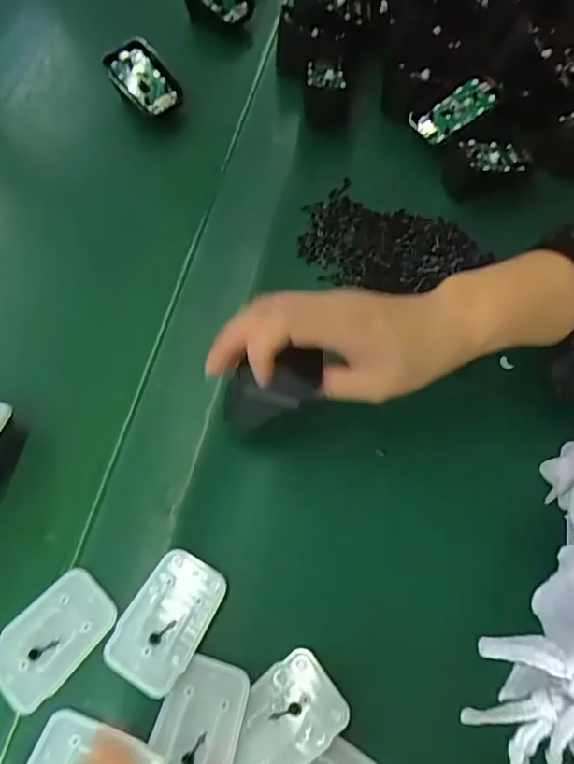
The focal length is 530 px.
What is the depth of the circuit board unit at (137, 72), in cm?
45.3
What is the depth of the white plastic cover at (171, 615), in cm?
29.7
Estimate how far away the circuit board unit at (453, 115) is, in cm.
43.7
